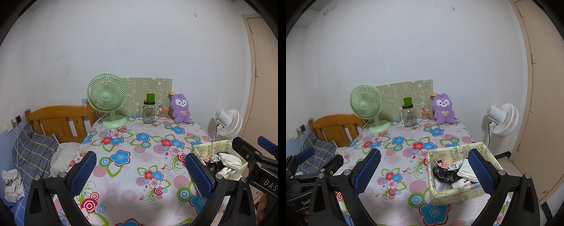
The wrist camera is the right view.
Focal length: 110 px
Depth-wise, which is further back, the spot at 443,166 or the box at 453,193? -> spot at 443,166
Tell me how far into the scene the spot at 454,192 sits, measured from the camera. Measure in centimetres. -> 18.3
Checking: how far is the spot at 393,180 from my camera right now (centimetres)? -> 32.5
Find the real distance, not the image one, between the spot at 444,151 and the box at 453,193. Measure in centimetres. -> 15.1
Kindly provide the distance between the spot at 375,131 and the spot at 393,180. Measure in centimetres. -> 42.7
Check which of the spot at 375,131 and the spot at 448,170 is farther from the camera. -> spot at 375,131
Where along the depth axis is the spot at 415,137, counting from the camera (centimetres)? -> 58.0
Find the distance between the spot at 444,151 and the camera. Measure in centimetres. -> 32.2
